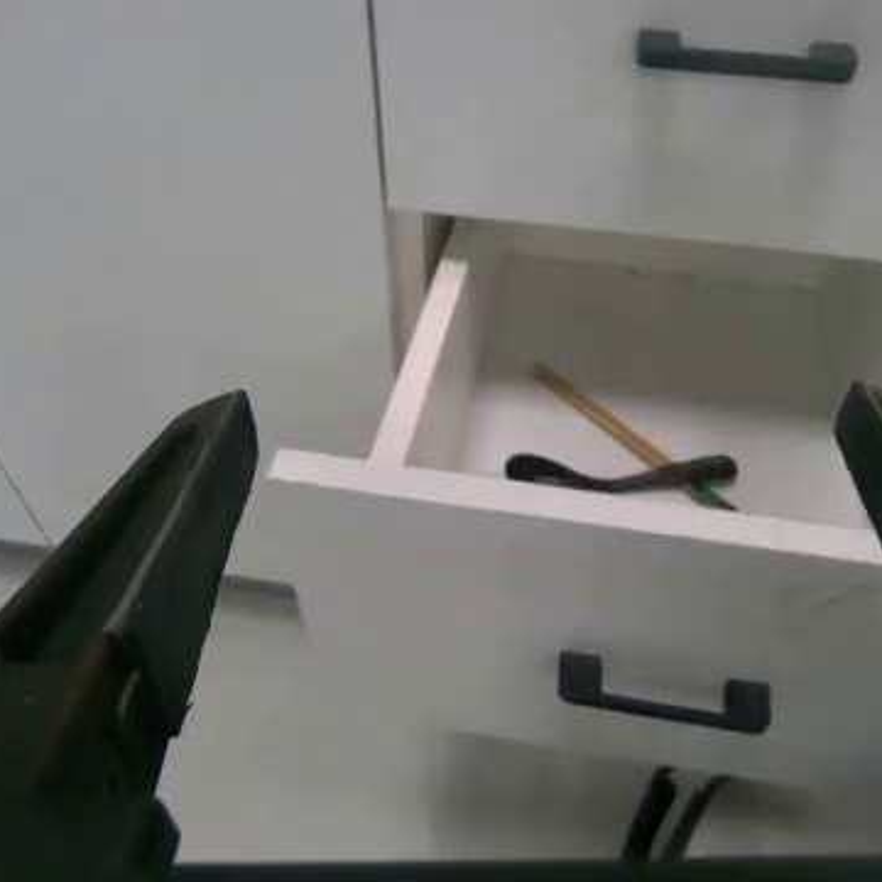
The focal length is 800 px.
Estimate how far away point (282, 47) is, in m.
0.394
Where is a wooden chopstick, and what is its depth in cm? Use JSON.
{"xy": [547, 376], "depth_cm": 60.2}
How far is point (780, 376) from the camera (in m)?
0.619
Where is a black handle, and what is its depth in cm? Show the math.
Location: (829, 62)
Edges: (637, 48), (857, 64)
Apparent size = √((857 − 637)² + (64 − 48)²) = 221 px
Actual size ≈ 9.7 cm
Distance = focal length × actual size / apparent size = 800 × 9.7 / 221 = 35.1 cm
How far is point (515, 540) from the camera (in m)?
0.322
